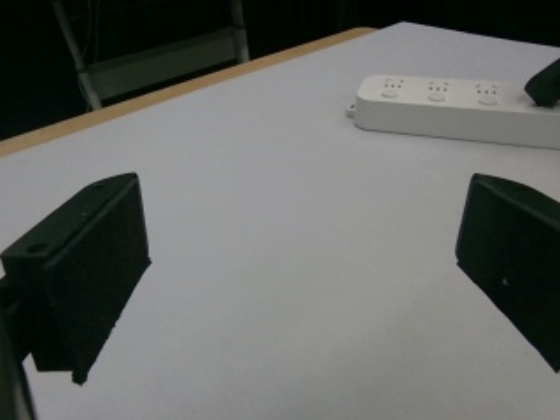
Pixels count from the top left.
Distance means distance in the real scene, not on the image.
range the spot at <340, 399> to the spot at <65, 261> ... 6 in
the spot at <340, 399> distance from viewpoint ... 7 in
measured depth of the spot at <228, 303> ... 9 in
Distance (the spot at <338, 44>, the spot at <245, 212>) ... 18 in
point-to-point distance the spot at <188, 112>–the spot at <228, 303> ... 12 in
